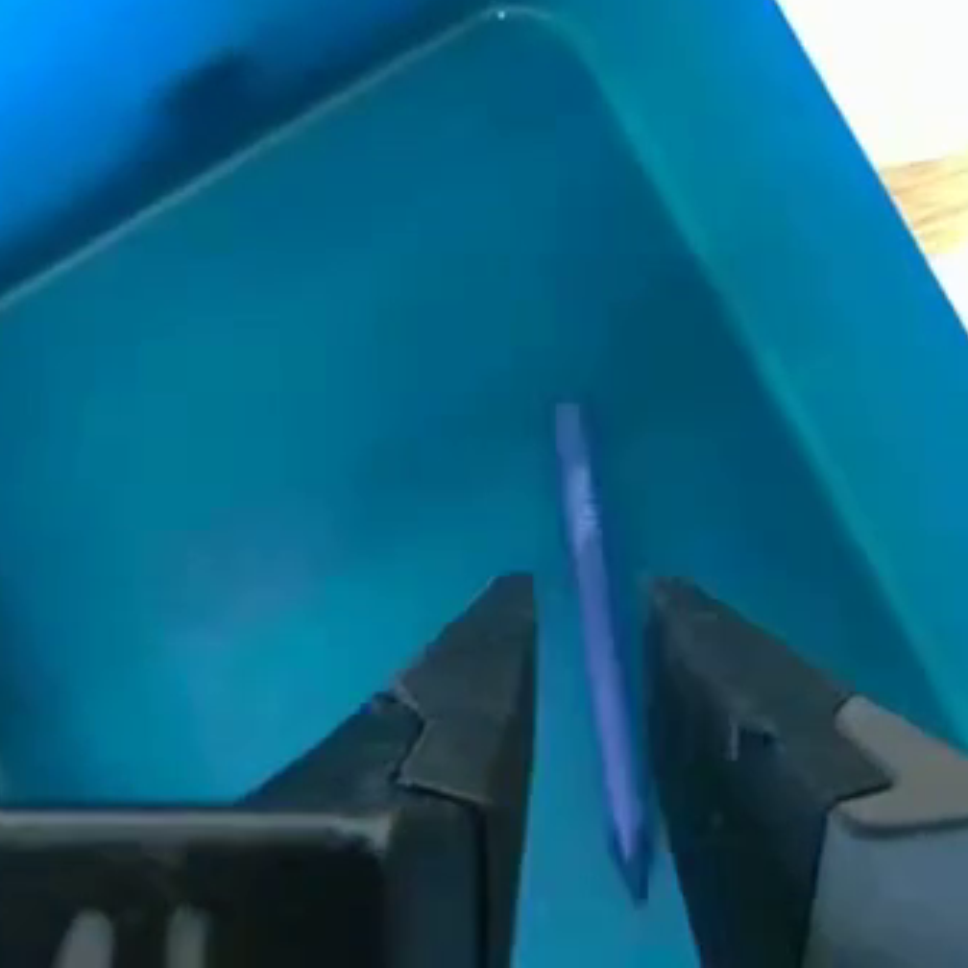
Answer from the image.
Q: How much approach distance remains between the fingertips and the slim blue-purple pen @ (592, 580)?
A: I'd say 2.2in.
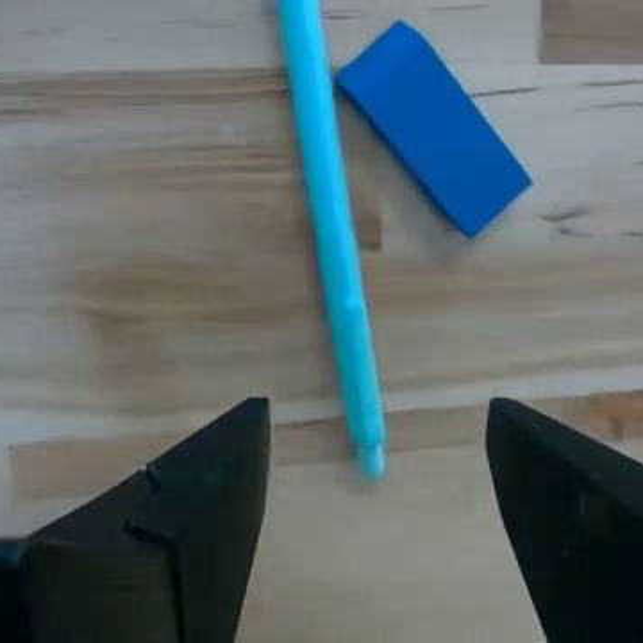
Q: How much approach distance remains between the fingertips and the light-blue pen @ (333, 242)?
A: I'd say 1.7in.
